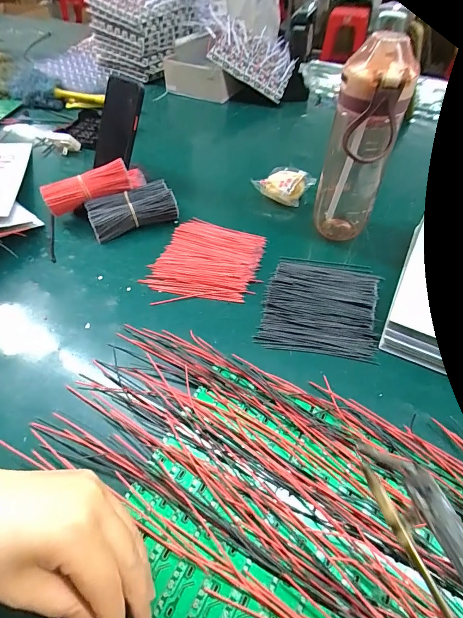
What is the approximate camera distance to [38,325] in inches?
14.76

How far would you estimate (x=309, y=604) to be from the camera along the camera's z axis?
0.721 ft

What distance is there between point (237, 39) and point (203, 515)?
0.932 meters

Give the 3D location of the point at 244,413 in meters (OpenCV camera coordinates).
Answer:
(0.012, 0.094, 0.303)

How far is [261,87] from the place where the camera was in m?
0.729

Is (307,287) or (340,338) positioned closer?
(340,338)

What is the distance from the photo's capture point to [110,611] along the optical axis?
179 mm

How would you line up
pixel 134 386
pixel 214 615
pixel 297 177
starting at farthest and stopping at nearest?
pixel 297 177
pixel 134 386
pixel 214 615

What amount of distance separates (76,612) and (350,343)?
298mm

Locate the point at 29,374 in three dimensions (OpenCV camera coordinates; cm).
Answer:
(-20.1, 6.5, 33.5)

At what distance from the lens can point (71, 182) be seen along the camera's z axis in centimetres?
46.4

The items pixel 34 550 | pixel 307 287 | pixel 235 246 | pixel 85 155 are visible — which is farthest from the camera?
pixel 85 155

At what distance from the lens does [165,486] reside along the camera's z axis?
266 mm

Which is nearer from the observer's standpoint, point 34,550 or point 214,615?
point 34,550

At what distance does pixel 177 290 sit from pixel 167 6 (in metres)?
0.792

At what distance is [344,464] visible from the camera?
0.274 metres

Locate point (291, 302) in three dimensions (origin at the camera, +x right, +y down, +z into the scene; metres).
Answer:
(0.069, -0.007, 0.385)

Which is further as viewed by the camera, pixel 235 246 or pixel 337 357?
pixel 235 246

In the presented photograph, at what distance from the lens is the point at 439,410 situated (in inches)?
12.03

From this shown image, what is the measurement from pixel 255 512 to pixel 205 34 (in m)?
0.929

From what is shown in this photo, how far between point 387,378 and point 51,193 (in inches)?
18.37

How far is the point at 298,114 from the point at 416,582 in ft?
2.690

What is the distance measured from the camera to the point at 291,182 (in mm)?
500
